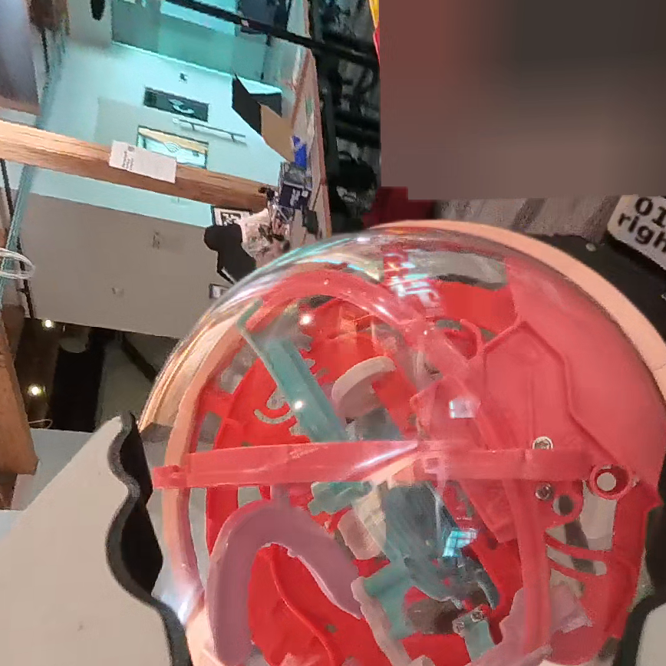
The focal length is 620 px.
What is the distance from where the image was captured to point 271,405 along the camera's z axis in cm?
14.7

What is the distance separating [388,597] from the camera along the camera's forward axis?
0.126 metres

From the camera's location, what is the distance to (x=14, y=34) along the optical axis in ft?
14.938

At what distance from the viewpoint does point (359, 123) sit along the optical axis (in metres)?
4.717

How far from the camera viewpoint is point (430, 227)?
159 mm

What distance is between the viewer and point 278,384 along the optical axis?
0.479 feet

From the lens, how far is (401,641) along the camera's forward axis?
125mm

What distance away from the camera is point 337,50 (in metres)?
4.046
